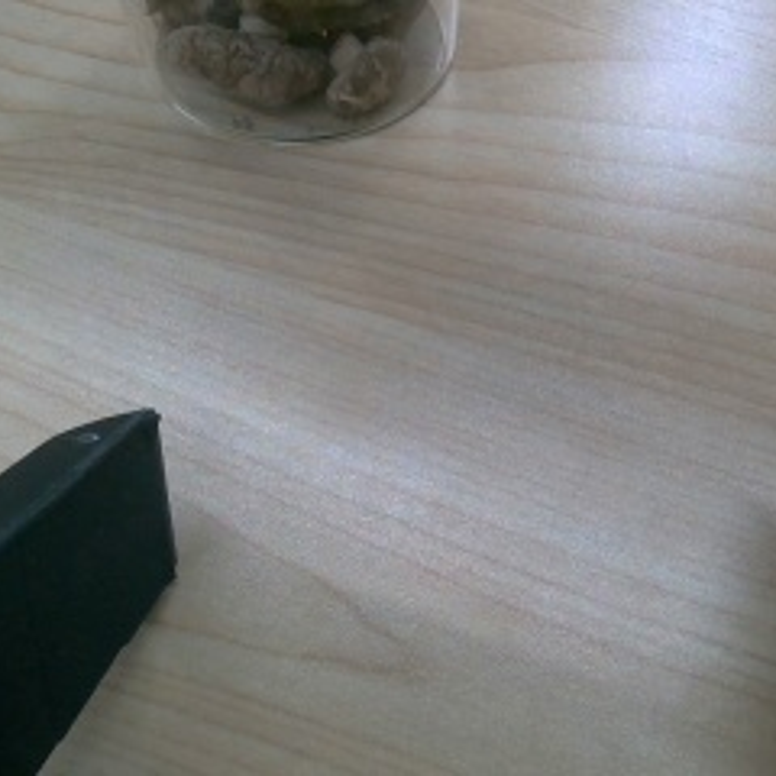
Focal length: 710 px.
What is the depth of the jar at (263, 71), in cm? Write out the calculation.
Real size ≈ 5.4 cm
Edge pixels: (156, 71), (444, 71)
Size in pixels = 444 − 156 = 288 px
Distance = focal length × real size / size in pixels = 710 × 5.4 / 288 = 13.3 cm
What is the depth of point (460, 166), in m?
0.133
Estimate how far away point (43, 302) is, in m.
0.114
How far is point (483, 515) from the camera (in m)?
0.101
